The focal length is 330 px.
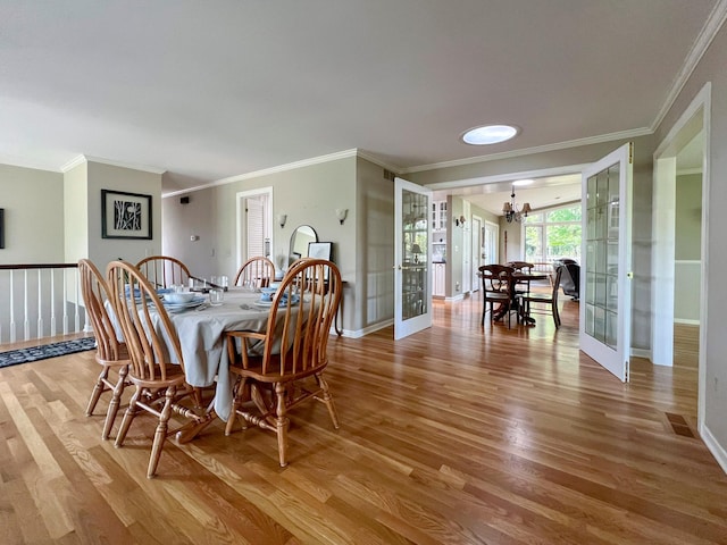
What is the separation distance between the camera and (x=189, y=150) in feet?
13.0

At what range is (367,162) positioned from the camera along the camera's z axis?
13.8 ft

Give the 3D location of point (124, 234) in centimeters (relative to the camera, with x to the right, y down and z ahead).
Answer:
(-329, -52, 453)

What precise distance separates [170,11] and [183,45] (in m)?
0.29

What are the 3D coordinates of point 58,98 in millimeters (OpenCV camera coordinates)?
(-2424, -1386, 2621)

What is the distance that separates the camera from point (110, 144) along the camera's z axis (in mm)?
3760

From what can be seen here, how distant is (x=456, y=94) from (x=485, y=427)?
2369 millimetres

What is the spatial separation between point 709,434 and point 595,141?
290 centimetres

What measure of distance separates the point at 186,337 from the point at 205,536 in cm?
81

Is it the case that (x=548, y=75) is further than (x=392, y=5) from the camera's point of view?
Yes

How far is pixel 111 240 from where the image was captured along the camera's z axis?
4418 millimetres

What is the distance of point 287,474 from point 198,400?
772 millimetres

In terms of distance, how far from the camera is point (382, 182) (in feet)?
14.8

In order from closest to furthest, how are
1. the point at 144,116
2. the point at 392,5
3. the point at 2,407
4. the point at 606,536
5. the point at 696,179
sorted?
the point at 606,536
the point at 392,5
the point at 2,407
the point at 144,116
the point at 696,179

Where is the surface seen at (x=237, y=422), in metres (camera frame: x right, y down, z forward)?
(-0.76, 0.91, 2.00)

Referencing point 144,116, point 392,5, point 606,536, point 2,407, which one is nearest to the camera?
point 606,536

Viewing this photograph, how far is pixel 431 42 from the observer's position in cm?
193

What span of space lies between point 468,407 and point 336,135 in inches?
112

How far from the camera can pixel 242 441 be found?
1.82m

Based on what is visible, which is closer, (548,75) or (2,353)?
(548,75)

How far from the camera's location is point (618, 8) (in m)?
1.67

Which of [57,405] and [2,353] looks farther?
[2,353]

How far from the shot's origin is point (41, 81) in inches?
92.5
